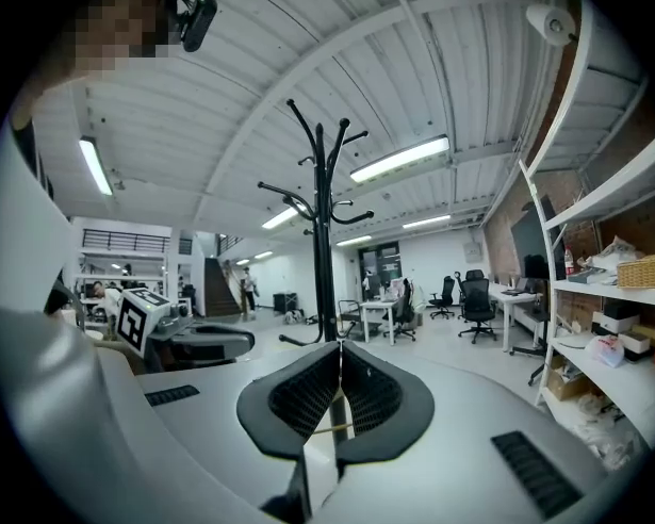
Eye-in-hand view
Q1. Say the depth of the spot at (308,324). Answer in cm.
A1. Approx. 468.6 cm

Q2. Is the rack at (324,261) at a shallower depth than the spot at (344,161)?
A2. Yes

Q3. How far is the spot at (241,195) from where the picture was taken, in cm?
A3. Approx. 272.1 cm

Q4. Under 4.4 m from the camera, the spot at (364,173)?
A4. Yes

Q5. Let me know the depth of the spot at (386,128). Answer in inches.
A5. Approx. 58.7 in

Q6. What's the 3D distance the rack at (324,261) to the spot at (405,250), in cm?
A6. Approx. 534.0 cm

